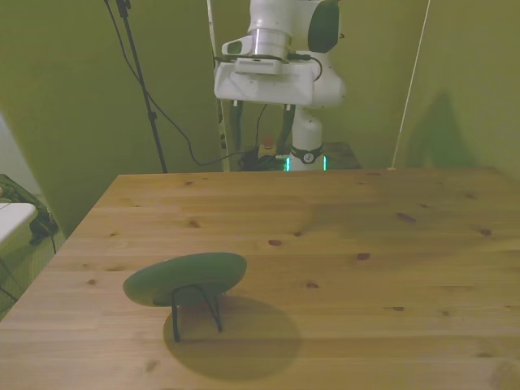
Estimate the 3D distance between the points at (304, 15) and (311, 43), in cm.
5.3
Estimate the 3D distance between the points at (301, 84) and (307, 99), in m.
0.03
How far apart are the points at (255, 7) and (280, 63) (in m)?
0.11
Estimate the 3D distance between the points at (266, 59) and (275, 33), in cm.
4.6
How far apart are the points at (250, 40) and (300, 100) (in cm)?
14.2
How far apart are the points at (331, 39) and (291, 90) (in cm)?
15.9
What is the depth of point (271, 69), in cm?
60.2
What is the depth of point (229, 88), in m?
0.63
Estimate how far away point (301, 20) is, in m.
0.64
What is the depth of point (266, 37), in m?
0.57
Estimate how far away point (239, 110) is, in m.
0.64
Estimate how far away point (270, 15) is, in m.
0.57
